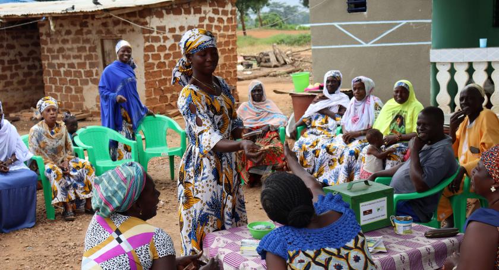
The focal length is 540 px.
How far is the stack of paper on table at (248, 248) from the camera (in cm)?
268.9
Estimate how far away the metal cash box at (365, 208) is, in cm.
296.1
